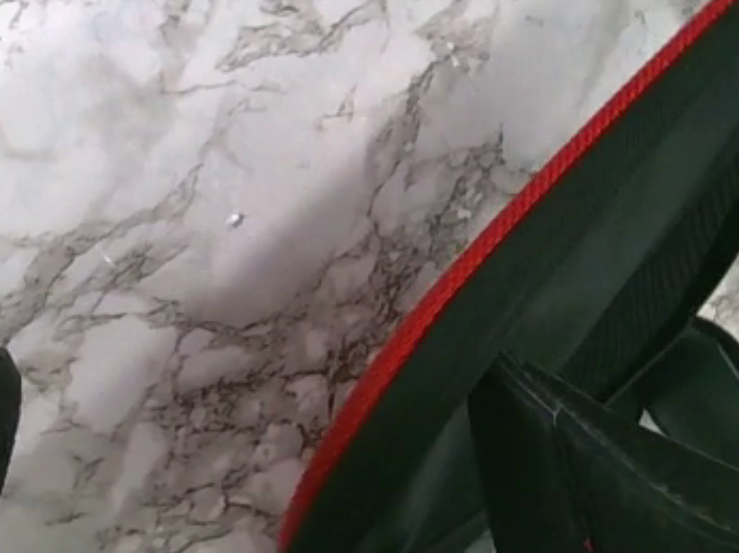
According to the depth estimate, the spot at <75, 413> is 36.6 cm from the camera.
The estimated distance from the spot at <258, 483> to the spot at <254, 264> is 10.6 cm.
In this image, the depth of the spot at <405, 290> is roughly 44.1 cm.
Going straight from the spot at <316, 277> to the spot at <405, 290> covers 5.0 cm.
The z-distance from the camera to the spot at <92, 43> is 38.9 cm.
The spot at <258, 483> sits 39.7 cm from the camera.
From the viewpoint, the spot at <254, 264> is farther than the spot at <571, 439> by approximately 30.0 cm.
